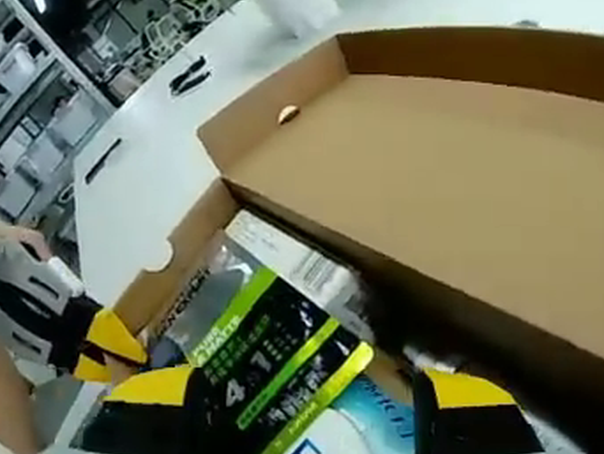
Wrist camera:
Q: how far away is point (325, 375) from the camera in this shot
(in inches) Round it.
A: 6 inches.
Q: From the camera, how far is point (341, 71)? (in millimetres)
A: 302 millimetres.
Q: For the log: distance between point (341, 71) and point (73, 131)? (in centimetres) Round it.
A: 229 centimetres.
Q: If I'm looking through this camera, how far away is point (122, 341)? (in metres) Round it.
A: 0.23 metres.
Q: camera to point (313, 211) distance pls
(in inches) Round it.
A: 7 inches.
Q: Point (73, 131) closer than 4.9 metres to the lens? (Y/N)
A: Y.
